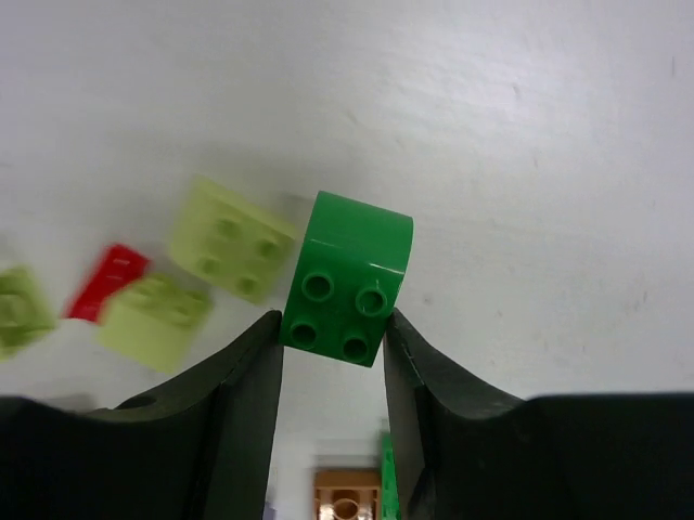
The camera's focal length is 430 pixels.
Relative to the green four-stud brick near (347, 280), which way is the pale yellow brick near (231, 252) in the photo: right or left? Left
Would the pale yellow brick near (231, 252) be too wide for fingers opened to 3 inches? No
